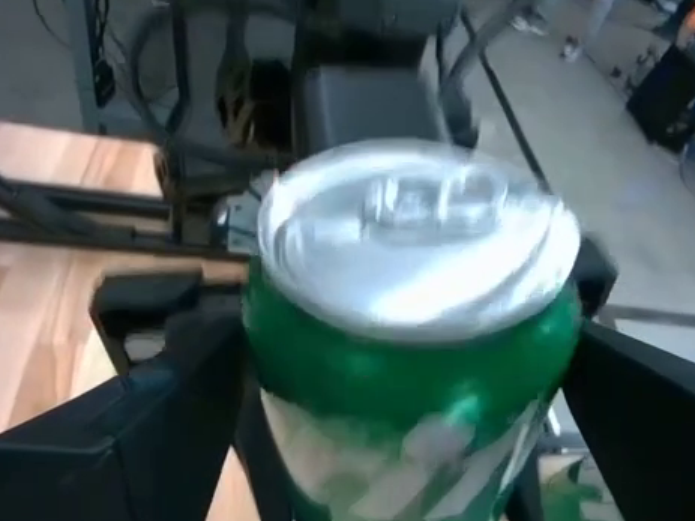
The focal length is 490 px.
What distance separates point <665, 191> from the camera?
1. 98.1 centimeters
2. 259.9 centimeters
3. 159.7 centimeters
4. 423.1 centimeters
2.
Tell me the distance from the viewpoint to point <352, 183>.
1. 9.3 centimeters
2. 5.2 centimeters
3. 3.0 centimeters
1.
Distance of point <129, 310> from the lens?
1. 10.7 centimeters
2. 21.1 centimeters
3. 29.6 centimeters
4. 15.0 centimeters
4.
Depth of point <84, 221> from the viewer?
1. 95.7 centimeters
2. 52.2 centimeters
2.
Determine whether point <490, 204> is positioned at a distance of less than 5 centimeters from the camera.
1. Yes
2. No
2.
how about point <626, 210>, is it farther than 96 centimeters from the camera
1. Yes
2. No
1.
